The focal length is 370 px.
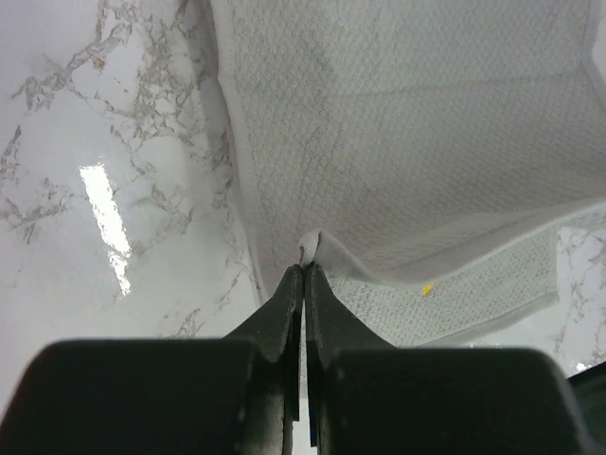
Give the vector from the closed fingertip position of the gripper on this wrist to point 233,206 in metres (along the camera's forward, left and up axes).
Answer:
(0.055, 0.040, 0.031)

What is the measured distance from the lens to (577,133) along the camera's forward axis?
242 mm

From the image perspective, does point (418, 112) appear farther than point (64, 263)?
Yes

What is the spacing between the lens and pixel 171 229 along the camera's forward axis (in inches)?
7.73

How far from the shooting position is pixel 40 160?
0.560ft

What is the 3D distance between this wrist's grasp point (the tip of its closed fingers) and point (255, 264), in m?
0.072

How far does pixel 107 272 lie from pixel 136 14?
0.126 meters

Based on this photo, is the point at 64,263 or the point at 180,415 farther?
the point at 64,263

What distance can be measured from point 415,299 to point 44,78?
0.241 meters

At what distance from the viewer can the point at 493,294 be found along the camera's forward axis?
0.277m

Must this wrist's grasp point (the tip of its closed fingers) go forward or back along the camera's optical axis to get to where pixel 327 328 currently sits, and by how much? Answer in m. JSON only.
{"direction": "back", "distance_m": 0.063}

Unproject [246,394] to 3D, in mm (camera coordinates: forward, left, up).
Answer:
(36, 6, -16)

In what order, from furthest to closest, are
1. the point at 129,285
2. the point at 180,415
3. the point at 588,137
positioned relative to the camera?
the point at 588,137
the point at 129,285
the point at 180,415

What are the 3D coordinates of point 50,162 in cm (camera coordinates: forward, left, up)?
(17.2, 12.1, 3.1)

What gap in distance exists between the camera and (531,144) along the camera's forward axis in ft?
0.771

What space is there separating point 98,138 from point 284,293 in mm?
129

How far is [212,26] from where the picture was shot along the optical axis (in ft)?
0.597

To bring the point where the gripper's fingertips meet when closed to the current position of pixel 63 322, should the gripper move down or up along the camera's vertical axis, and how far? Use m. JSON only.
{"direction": "down", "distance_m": 0.030}

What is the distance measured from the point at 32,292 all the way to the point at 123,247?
0.047 metres

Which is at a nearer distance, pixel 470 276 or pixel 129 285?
pixel 129 285

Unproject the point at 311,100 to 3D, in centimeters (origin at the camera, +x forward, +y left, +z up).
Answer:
(19.8, -0.1, 6.9)

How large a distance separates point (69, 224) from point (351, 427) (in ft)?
0.633

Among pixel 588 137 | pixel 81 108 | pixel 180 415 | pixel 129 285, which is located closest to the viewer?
pixel 180 415

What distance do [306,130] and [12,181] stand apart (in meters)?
0.142

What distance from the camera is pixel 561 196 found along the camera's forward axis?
226 millimetres

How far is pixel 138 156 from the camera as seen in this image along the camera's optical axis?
184mm

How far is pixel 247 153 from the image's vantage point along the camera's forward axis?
0.196 meters
